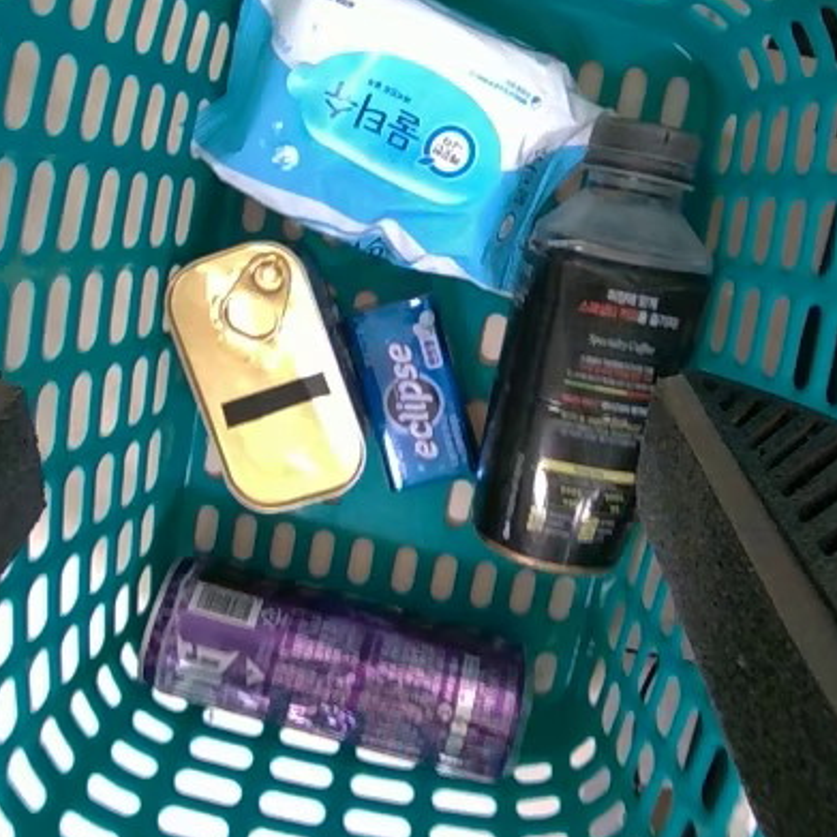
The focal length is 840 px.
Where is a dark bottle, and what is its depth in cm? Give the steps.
Position in the image: (589, 354)
Opposite edges: (541, 570), (656, 127)
Span in the image = sqrt((656 - 541)**2 + (570 - 127)**2) = 458 px
Real span ~ 16.3 cm
Distance from the camera = focal length * real span / span in the image = 840 * 16.3 / 458 = 29.9 cm
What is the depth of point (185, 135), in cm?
31.1
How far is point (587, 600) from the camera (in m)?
0.372
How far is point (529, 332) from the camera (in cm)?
29.7
